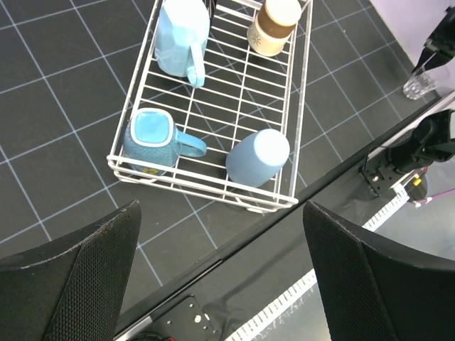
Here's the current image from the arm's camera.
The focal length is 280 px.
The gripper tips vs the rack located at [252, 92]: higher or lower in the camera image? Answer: Lower
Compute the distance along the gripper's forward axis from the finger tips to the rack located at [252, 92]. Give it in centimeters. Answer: 39.7
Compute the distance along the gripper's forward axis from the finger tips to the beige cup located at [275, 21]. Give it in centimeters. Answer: 40.1
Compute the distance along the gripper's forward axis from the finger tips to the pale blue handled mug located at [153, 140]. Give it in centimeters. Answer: 16.2
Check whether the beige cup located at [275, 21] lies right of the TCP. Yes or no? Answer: Yes
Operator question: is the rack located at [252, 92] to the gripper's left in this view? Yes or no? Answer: No
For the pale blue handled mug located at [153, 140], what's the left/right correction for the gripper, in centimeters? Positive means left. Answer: 8.4
